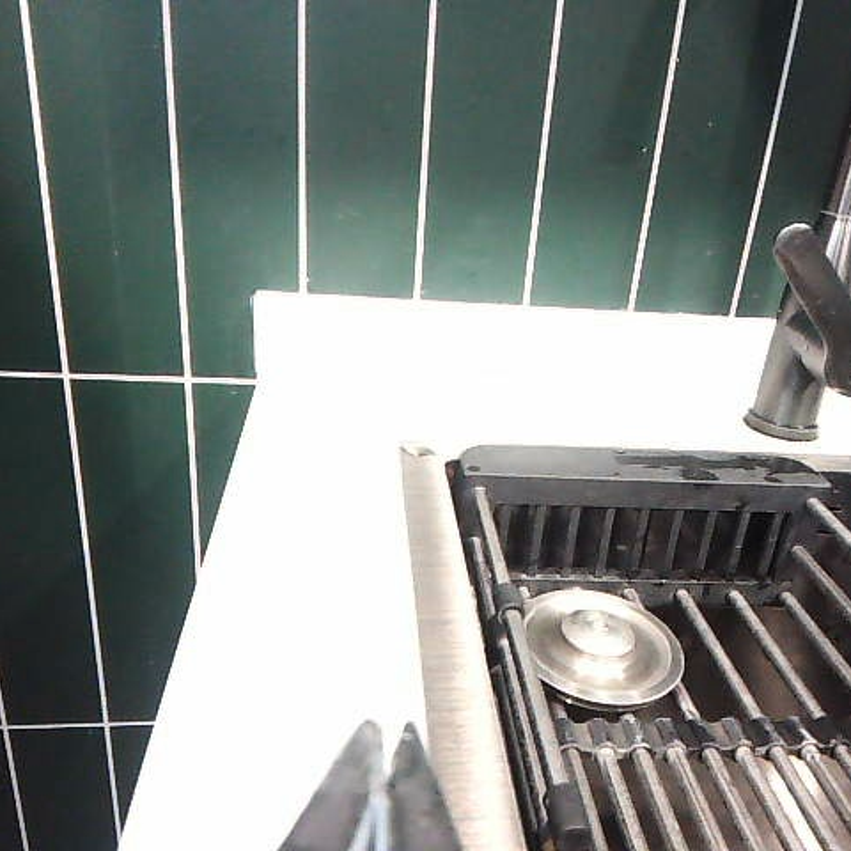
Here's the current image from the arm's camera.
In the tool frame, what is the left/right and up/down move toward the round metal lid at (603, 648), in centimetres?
7.4 right; 20.6 down
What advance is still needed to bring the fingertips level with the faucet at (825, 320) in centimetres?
35.4
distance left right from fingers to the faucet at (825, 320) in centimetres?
20.2 right
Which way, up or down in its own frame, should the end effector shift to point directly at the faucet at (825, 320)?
down
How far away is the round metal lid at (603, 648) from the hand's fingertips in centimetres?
31.7
